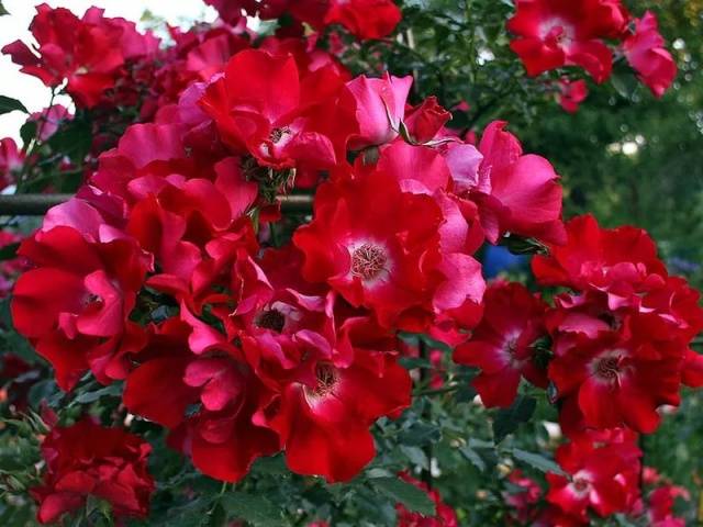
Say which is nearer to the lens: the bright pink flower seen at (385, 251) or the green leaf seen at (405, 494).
The bright pink flower.
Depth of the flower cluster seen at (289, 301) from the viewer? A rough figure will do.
23 in.
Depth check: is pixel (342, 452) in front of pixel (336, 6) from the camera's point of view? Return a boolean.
True
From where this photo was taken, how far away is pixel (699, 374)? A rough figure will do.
28 in.
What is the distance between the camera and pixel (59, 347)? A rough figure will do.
23 in.
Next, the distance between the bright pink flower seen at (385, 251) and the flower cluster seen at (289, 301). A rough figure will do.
2 in.
